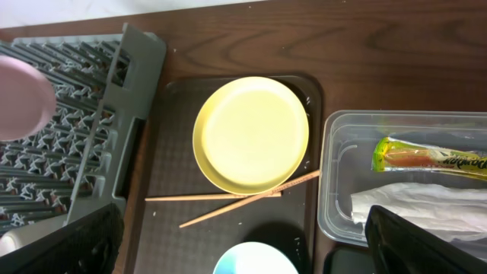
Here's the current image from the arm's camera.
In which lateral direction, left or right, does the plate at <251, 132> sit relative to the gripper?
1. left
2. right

2

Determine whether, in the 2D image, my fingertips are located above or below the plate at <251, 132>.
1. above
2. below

2

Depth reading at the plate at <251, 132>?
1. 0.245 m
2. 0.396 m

2

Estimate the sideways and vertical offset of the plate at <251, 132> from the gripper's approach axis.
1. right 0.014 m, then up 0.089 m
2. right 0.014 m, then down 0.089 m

2

